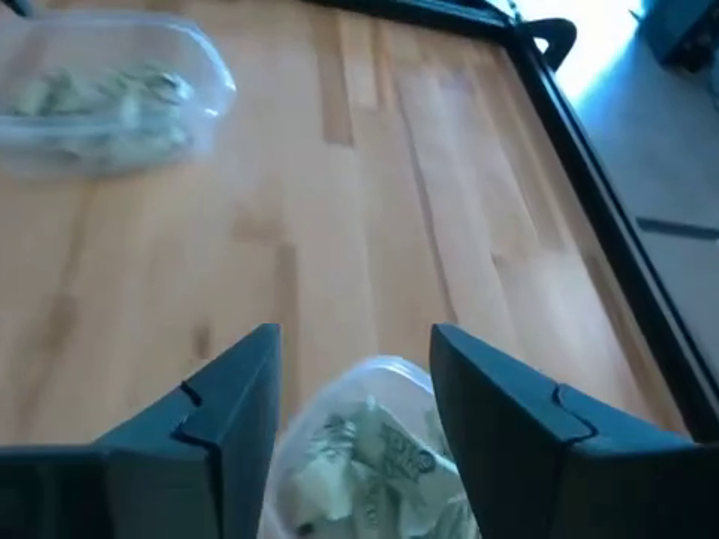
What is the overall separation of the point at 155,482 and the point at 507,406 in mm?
55

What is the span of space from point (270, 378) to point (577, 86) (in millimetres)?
2822

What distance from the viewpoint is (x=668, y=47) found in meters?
2.958

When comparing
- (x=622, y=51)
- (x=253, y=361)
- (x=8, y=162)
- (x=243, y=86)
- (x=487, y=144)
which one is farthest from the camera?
(x=622, y=51)

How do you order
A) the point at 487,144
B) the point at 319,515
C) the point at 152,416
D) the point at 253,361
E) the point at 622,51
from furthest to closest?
the point at 622,51
the point at 487,144
the point at 319,515
the point at 253,361
the point at 152,416

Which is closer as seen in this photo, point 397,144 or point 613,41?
point 397,144

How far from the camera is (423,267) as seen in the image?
1.003 feet

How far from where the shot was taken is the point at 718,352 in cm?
163.5

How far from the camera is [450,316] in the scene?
11.37 inches

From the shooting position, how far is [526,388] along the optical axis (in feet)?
0.257

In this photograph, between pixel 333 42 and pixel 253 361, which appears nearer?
pixel 253 361

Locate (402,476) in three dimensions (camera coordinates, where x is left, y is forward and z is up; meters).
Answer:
(-0.015, 0.171, -0.072)

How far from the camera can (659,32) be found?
303.2 cm

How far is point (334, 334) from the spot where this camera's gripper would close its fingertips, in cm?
15.0

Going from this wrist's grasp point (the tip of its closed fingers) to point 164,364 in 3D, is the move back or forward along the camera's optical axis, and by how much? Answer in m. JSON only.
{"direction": "forward", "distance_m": 0.110}

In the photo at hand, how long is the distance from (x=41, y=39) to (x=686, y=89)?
339.6 centimetres

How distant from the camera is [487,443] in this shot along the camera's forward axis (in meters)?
0.084

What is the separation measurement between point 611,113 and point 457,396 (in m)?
2.741

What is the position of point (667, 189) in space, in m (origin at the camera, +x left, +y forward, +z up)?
(-1.299, 2.158, 0.340)

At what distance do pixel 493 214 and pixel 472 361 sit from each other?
0.283 meters

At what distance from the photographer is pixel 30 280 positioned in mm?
223

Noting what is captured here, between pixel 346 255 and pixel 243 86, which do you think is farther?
pixel 243 86

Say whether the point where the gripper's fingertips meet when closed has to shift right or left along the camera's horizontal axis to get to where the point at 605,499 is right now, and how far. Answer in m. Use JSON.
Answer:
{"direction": "right", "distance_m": 0.026}

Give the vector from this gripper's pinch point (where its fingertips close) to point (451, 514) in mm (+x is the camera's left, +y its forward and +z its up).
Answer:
(-28, 52, -62)

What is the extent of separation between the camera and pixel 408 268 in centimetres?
30.1

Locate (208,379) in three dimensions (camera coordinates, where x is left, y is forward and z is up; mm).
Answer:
(24, 75, -17)

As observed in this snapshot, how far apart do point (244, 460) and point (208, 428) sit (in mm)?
13
